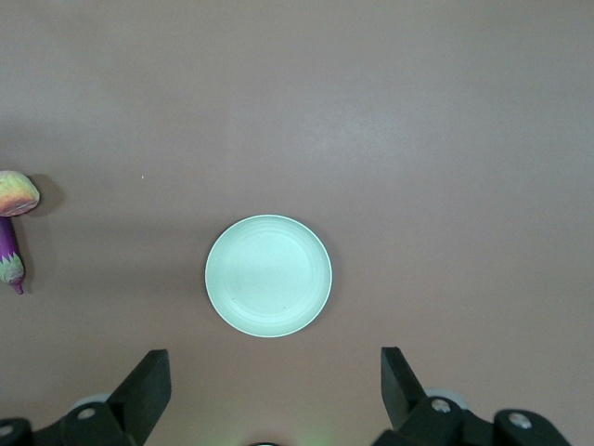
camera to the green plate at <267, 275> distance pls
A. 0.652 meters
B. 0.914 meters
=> A.
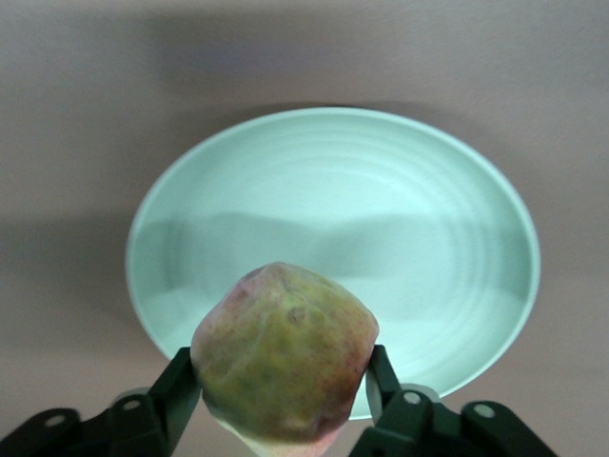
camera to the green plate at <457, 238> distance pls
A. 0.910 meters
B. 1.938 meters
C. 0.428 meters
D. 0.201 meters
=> D.
